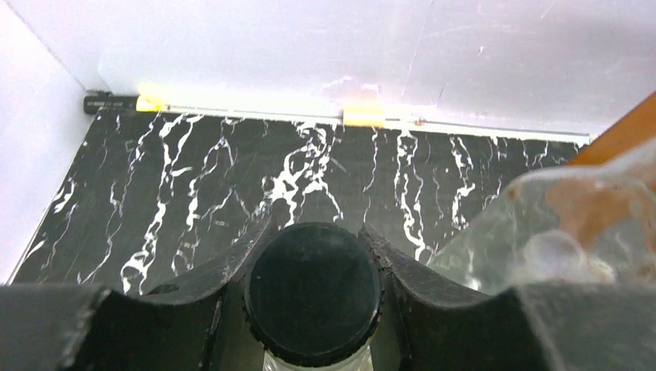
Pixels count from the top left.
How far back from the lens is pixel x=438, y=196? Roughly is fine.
Approximately 36 cm.
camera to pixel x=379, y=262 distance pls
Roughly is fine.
Approximately 10 cm.
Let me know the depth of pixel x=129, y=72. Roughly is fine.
Approximately 40 cm.
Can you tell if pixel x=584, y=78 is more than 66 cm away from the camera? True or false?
False.
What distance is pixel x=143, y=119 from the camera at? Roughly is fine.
Approximately 40 cm.
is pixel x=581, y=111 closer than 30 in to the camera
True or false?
True.
